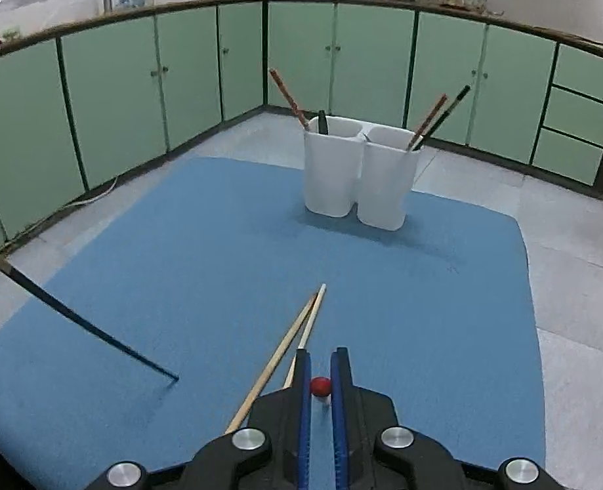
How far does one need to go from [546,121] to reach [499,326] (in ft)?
5.965

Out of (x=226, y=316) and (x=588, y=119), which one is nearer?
(x=226, y=316)

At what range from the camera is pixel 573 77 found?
151.6 centimetres

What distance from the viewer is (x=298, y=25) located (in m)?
2.130

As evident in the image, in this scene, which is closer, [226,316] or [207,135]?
[226,316]

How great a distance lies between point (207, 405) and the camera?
32.5 centimetres

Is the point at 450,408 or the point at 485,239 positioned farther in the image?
the point at 485,239

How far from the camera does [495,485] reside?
0.203 ft

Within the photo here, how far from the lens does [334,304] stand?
426 millimetres

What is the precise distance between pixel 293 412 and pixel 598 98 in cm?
215.9

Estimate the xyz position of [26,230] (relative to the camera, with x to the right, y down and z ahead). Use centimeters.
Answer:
(-111.4, -6.6, 135.6)

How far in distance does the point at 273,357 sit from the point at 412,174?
28.8 centimetres

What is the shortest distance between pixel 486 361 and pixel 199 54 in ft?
6.561

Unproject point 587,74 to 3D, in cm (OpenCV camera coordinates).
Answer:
(137.4, -84.7, 146.4)

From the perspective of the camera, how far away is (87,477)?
0.840ft

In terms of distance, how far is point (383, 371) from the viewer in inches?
14.00

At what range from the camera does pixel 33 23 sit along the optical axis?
1.439 meters

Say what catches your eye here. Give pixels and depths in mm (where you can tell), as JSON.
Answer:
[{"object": "blue cloth", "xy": [201, 256], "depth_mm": 494}, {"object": "white two-compartment holder", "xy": [359, 177], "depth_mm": 521}, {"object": "dark chopstick", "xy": [83, 321]}]
